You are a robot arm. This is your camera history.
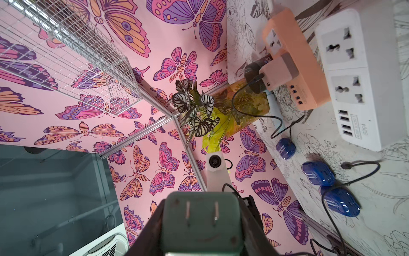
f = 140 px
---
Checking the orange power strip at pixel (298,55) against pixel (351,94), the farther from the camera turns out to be the orange power strip at pixel (298,55).
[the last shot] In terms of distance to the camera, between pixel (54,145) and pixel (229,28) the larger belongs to pixel (54,145).
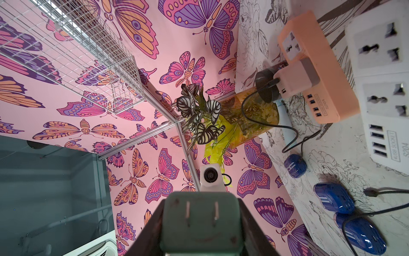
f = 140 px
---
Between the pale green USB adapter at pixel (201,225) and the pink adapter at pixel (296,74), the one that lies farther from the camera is the pink adapter.
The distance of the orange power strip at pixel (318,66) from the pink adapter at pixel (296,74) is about 3.2 centimetres.
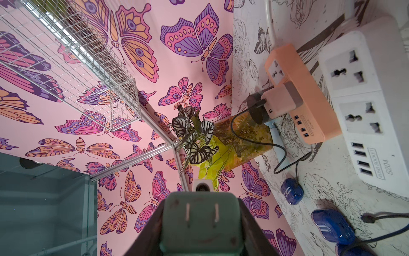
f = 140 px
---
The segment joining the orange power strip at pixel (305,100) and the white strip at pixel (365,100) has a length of 7.7 centimetres.
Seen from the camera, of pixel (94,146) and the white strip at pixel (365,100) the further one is pixel (94,146).
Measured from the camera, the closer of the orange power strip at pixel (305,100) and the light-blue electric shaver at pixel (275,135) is the orange power strip.
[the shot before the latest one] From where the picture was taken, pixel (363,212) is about 26.6 centimetres away.
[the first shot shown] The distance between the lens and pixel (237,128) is 48.4 centimetres.
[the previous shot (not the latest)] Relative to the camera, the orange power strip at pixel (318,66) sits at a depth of 20.4 centimetres.
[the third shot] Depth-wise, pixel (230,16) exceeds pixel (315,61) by 21.8 centimetres.
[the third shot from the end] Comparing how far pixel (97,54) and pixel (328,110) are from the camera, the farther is pixel (97,54).
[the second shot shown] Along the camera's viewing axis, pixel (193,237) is 7.1 centimetres out.
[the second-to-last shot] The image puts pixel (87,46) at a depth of 34.6 centimetres.
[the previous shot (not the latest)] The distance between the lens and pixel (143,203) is 84.5 centimetres.
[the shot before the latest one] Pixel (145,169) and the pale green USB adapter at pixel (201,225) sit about 91.7 centimetres from each other.
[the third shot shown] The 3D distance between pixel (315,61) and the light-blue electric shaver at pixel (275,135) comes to 21.0 centimetres.
